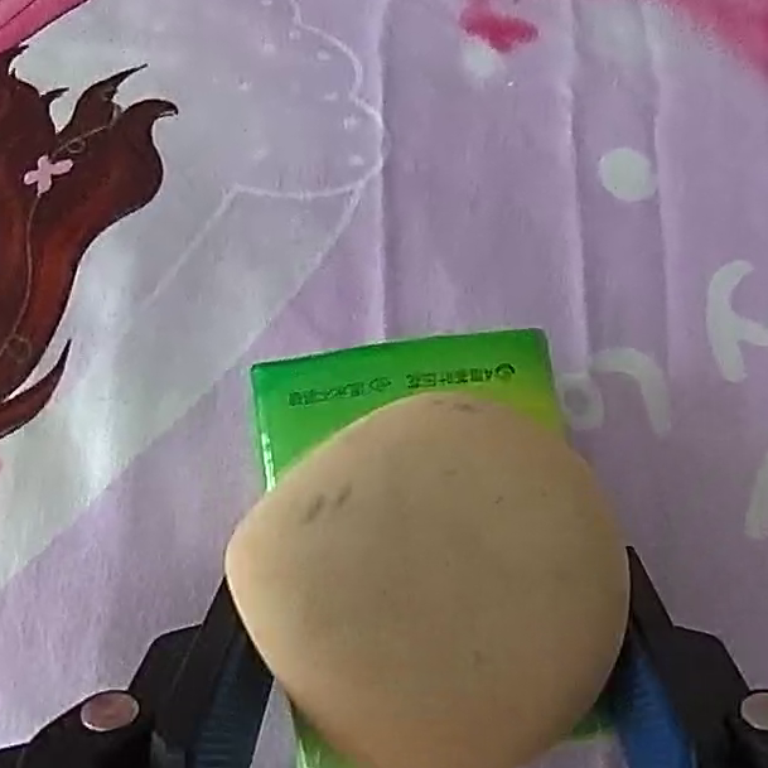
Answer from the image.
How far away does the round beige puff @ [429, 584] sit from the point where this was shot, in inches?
Its depth is about 3.5in.
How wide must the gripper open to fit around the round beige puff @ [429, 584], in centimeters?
Roughly 4.7cm.
